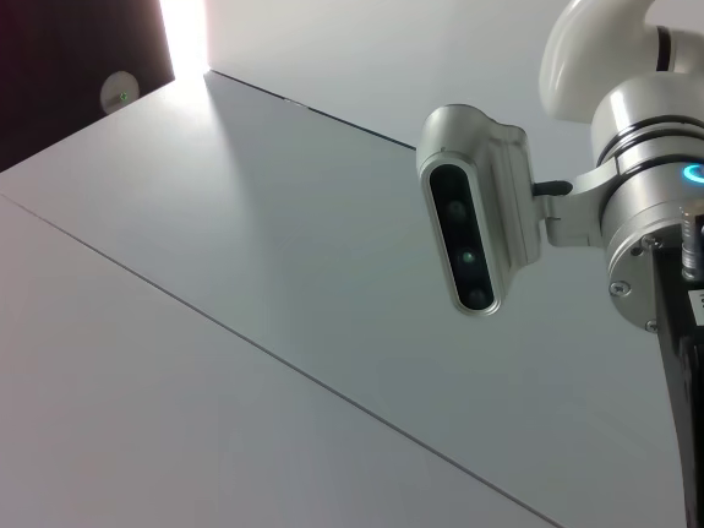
A string stretched from point (359, 512) to point (156, 54) would measure 2.446m.
The z-distance from the camera to point (518, 22) is 0.802m.
Out of point (263, 483) and point (156, 54), closest to the camera is point (263, 483).
The segment joining point (94, 99) and point (518, 22) has a length of 2.149m.
The distance from the camera to point (110, 79) comes out to 2.637m.
Relative to the camera, point (359, 512) sits at a depth of 0.601m.
